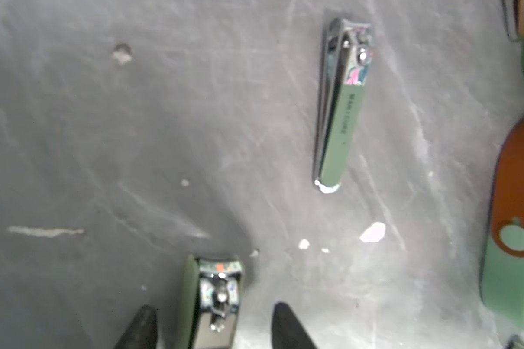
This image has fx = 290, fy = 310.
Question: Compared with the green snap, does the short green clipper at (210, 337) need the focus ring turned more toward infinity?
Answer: No.

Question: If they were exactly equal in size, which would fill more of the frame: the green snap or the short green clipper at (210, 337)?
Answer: The short green clipper.

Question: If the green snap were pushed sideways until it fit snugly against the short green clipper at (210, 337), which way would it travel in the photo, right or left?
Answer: Left.

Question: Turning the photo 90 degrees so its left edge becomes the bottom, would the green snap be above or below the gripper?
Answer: Above.

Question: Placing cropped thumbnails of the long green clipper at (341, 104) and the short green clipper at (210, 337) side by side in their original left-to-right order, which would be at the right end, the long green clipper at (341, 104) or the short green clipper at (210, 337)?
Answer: The long green clipper.

